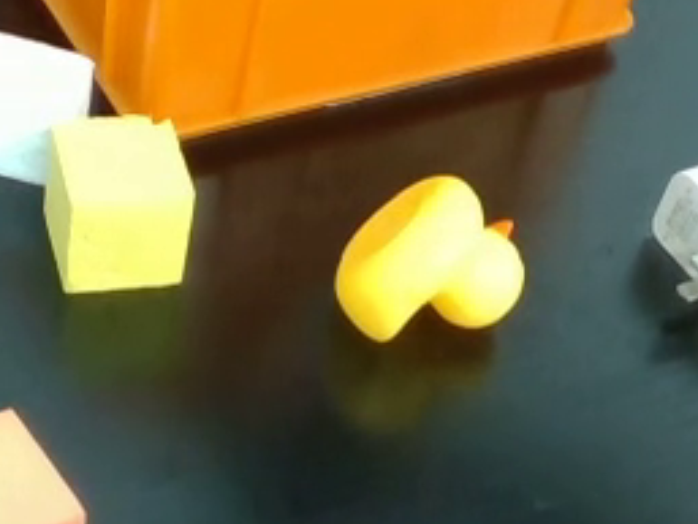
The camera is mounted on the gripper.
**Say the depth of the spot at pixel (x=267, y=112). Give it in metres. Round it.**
0.54 metres

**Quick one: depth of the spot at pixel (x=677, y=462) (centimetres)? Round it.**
47 centimetres

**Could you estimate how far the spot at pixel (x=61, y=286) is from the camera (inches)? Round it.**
19 inches

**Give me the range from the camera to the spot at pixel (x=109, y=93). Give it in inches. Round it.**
21 inches

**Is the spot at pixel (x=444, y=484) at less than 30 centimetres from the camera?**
No

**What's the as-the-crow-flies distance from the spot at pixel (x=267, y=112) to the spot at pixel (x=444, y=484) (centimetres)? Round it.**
15 centimetres

